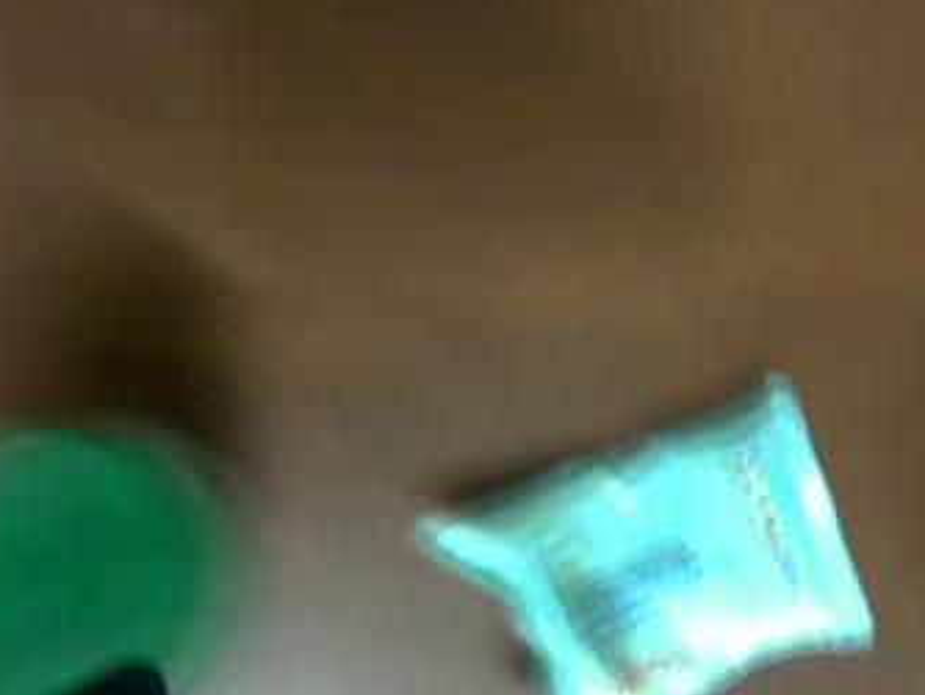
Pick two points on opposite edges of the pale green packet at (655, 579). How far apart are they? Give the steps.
Actual span ≈ 11.6 cm
Endpoints: (522, 635), (832, 507)
Apparent span = sqrt((832 - 522)^2 + (635 - 507)^2) = 335 px
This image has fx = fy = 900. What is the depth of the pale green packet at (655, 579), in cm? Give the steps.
Distance = focal length * actual span / apparent span = 900 * 11.6 / 335 = 31.2 cm
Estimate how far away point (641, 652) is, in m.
0.29
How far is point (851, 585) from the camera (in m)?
0.32
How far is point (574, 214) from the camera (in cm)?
29.2
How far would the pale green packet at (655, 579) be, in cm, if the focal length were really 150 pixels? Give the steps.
Distance = focal length * actual span / apparent span = 150 * 11.6 / 335 = 5.2 cm
